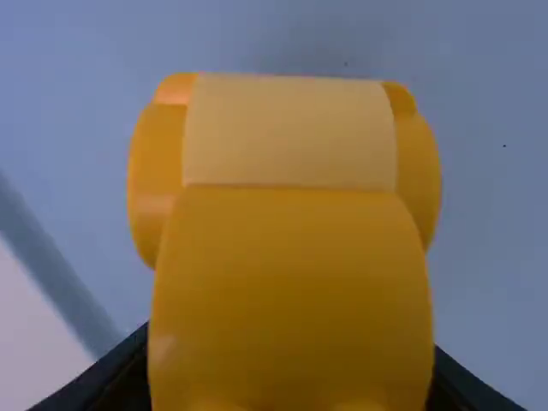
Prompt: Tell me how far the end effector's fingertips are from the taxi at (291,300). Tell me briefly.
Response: Straight-line range from the fingertips to the taxi at (291,300): 1.7 in.

